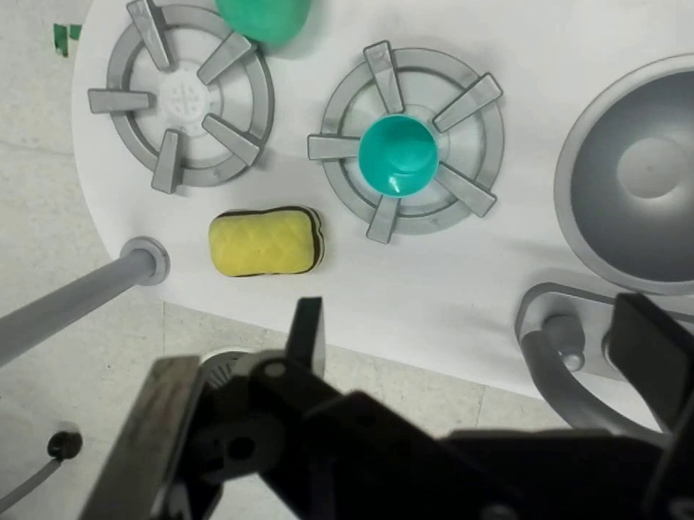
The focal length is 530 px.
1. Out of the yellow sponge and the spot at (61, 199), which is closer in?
the yellow sponge
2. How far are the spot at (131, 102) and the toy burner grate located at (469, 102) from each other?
around 10.6 inches
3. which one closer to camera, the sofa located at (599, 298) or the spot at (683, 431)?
I don't see any sofa in this image.
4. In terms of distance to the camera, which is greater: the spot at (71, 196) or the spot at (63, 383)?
the spot at (63, 383)
